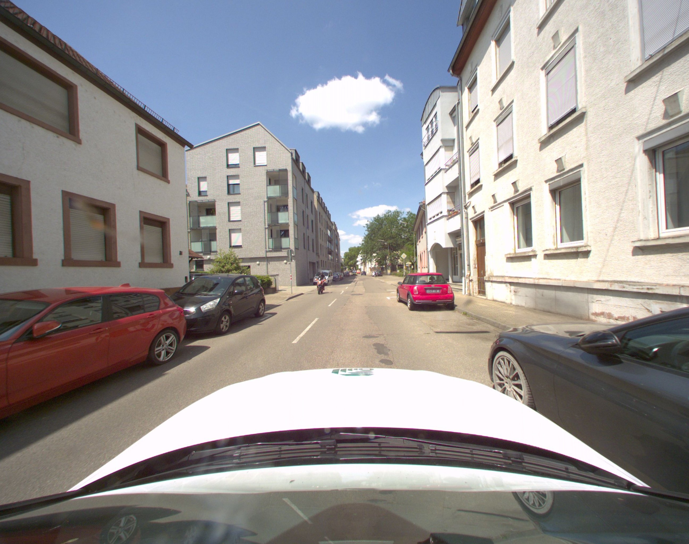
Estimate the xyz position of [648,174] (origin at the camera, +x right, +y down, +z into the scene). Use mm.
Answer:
(5665, -1794, 4880)

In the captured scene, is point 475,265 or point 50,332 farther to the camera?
point 475,265

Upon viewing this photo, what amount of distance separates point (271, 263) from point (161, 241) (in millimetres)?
18295

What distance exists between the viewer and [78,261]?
22.2 feet

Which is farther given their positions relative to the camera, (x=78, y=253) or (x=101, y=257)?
(x=101, y=257)

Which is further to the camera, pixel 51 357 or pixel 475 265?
pixel 475 265

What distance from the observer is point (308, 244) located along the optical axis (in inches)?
1416

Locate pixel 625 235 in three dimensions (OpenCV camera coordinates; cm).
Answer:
(564, -70, 527)

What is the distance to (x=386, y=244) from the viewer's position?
66798 mm

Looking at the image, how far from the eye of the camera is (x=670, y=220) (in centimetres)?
495

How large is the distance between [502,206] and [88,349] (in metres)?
11.7

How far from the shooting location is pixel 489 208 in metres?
10.6

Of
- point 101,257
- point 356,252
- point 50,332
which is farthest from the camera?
point 356,252

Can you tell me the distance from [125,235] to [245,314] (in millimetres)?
4345

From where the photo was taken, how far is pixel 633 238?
510 cm

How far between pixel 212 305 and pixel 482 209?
11.0 metres

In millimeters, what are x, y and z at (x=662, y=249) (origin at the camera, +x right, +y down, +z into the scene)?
(5610, -368, 4623)

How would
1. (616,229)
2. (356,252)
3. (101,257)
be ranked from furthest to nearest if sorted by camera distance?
1. (356,252)
2. (101,257)
3. (616,229)

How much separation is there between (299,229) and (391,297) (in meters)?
18.7

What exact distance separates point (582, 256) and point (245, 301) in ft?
30.6

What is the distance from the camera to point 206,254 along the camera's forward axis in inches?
1101

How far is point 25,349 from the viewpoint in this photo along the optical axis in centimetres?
290

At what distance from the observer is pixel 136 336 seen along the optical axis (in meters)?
4.21
